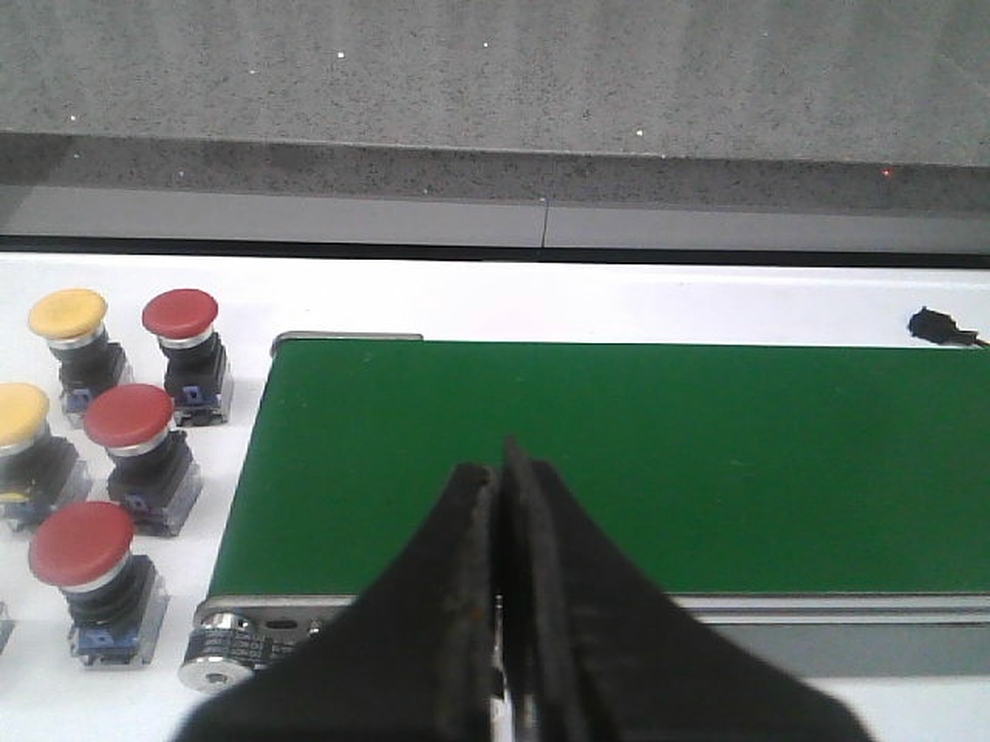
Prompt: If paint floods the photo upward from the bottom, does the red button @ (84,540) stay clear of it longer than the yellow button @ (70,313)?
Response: no

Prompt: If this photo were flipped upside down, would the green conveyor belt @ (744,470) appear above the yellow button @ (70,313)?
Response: yes

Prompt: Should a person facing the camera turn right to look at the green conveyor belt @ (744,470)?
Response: no

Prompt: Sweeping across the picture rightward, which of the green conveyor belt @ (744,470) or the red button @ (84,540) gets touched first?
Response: the red button

